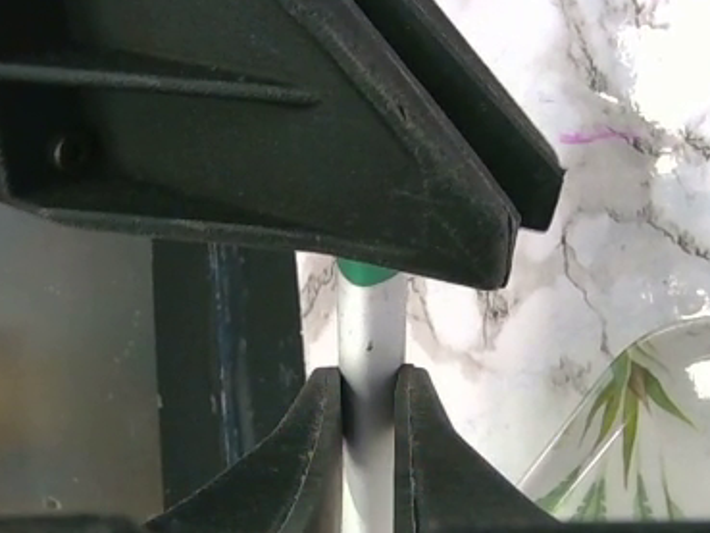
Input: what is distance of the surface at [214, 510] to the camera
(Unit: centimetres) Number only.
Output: 8.1
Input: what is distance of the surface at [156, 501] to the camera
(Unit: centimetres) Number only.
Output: 44.3
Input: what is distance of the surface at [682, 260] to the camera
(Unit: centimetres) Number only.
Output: 25.3
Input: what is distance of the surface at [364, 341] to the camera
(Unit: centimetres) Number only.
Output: 13.3
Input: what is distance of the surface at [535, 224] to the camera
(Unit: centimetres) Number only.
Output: 12.0
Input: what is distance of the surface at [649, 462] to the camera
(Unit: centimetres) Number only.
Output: 24.9
